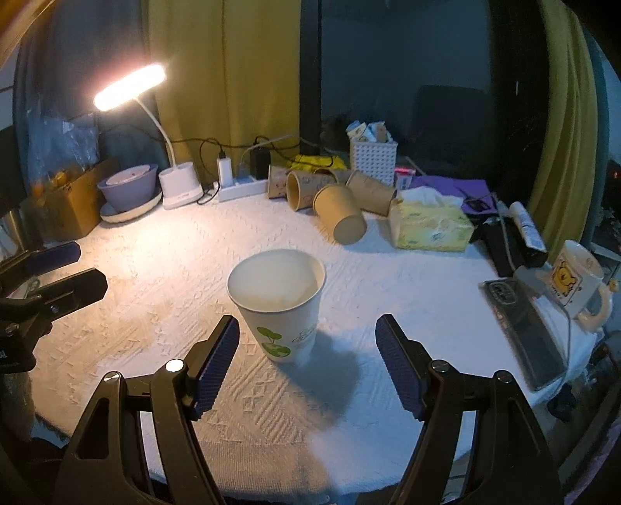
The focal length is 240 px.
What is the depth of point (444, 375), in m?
0.065
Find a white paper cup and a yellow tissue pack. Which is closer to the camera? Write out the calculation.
White paper cup: at (276, 286), depth ≈ 20.8 cm
Yellow tissue pack: at (417, 225), depth ≈ 30.9 cm
Depths: 20.8 < 30.9
Closer to the camera: white paper cup
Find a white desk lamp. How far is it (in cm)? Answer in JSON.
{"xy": [182, 188], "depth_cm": 49.9}
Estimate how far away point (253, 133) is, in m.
0.494
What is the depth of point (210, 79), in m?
0.400
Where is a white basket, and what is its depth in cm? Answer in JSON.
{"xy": [373, 158], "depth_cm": 47.0}
